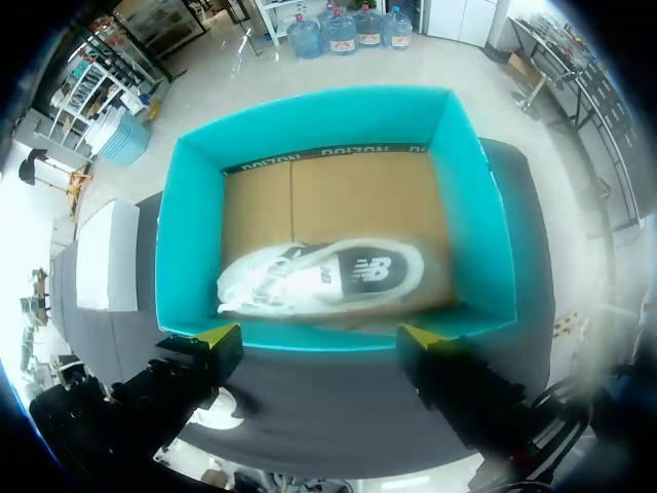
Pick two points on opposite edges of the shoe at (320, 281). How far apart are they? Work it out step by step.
Actual span ≈ 7.8 cm
Opposite edges: (318, 245), (323, 314)
Span in the image = √((323 - 318)² + (314 - 245)²) = 69 px
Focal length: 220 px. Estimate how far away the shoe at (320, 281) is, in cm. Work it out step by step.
Depth = focal length · actual span / span in the image = 220 · 7.8 / 69 = 24.9 cm
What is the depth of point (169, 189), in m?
0.241
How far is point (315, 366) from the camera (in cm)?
31.6
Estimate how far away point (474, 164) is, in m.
0.193
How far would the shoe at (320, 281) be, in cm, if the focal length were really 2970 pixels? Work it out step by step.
Depth = focal length · actual span / span in the image = 2970 · 7.8 / 69 = 335.7 cm
